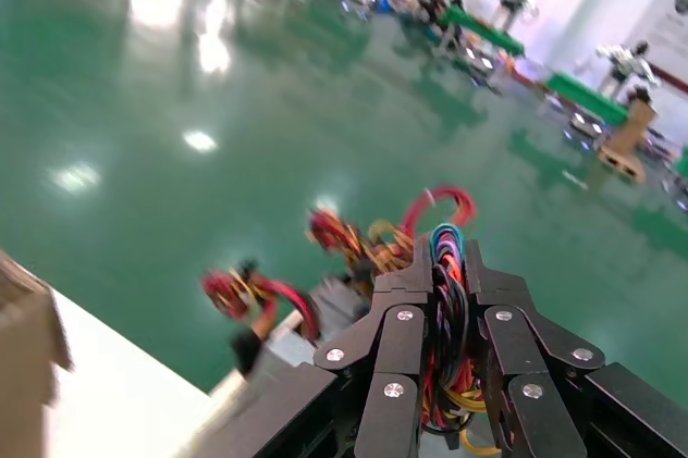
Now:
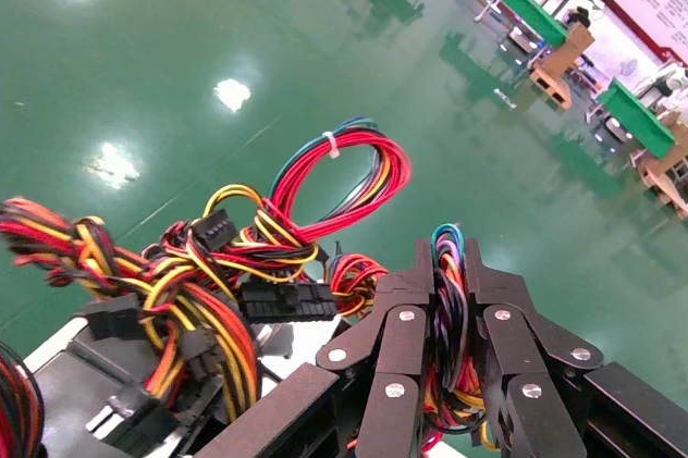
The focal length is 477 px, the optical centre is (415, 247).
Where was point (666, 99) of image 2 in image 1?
out of view
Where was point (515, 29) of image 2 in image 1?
[576, 117]
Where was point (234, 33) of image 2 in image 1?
[332, 159]
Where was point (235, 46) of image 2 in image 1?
[334, 169]
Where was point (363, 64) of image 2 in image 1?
[439, 169]
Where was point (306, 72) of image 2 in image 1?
[392, 182]
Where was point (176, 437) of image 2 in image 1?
hidden
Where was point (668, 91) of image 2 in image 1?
out of view
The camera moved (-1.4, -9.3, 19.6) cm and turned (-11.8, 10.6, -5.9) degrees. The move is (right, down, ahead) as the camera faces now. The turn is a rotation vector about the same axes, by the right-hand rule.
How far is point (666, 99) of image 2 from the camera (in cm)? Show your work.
Same point in image 1: out of view, so can't triangulate
Depth by eye ~ 592.2 cm
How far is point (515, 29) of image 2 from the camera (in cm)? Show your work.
Same point in image 1: (576, 117)
Lens distortion: small
With the camera's turn undone = (576, 117) rotated by (11.8, -10.6, 5.9) degrees = (509, 27)
Shift in x = 509 - 515 = -6 px, too small to triangulate
Depth by eye ~ 535.2 cm
